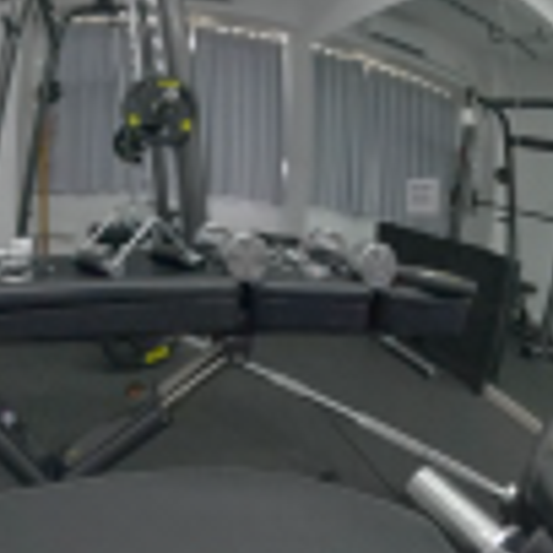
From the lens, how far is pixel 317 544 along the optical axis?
26.3 centimetres

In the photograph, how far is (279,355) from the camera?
2310 mm

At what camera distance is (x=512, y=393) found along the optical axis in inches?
91.13

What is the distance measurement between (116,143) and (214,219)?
4.764 feet

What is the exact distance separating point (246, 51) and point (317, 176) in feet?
4.615

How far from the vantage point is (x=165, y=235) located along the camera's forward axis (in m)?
0.769

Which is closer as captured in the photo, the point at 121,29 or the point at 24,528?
the point at 24,528

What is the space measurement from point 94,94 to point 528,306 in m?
4.483

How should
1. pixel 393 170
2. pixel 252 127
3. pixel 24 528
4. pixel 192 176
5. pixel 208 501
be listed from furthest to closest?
pixel 393 170, pixel 252 127, pixel 192 176, pixel 208 501, pixel 24 528

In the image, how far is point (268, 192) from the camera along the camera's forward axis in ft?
14.920

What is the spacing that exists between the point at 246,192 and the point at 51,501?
14.214 feet

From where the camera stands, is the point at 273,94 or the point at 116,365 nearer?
the point at 116,365

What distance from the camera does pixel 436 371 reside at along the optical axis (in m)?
2.415

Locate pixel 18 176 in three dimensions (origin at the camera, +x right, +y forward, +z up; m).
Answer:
(-2.010, 3.455, 0.937)

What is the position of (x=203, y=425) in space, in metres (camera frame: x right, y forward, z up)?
(-0.231, 1.469, -0.479)

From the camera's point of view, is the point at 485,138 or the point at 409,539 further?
the point at 485,138

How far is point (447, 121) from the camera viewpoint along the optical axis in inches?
203.08

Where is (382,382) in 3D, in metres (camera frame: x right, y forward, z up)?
(0.504, 2.142, -0.458)

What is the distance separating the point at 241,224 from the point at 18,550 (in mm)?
4362

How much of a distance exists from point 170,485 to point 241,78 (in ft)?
14.732

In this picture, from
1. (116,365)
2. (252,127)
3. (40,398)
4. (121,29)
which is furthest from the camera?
(252,127)

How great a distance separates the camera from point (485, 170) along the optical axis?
458.4 centimetres

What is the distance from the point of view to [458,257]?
2444 mm
